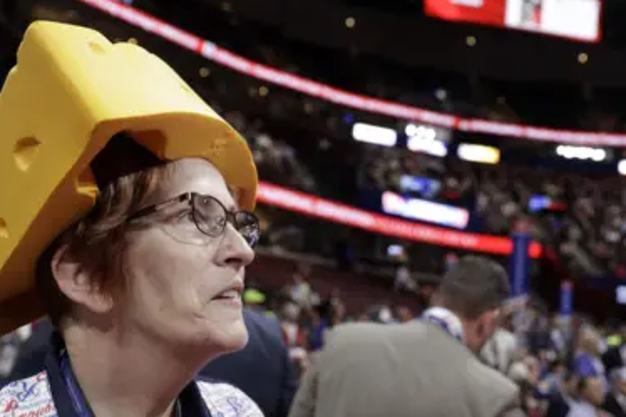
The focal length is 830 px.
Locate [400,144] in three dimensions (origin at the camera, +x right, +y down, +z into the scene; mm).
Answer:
(2996, -2167, 28177)

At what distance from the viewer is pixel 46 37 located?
1104 millimetres

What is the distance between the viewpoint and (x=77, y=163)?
3.41ft

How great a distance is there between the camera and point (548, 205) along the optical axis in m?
29.0

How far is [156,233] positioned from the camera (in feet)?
3.80

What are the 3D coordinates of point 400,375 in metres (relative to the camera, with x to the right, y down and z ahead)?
(0.28, 0.53, 2.62)

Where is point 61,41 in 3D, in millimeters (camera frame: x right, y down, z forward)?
(-323, -216, 1098)

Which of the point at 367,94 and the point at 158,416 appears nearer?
the point at 158,416

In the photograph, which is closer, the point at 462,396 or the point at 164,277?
the point at 164,277

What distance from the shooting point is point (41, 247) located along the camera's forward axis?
3.75 feet

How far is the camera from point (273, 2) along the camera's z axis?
27050 mm

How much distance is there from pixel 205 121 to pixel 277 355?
171 cm

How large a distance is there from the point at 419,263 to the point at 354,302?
4790 millimetres

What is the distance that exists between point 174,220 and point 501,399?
1.68 m

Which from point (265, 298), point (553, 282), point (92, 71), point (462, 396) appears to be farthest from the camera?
point (553, 282)

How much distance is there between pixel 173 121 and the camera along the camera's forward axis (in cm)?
113

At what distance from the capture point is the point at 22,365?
2276 millimetres

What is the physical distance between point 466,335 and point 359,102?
972 inches

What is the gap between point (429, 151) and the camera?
29.1 metres

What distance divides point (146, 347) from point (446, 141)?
28.5 meters

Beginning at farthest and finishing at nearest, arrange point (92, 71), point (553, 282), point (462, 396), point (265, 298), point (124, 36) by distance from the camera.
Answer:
point (553, 282) > point (124, 36) > point (265, 298) > point (462, 396) > point (92, 71)

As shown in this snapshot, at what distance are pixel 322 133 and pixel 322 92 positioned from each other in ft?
4.19

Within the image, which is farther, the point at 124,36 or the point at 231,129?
the point at 124,36
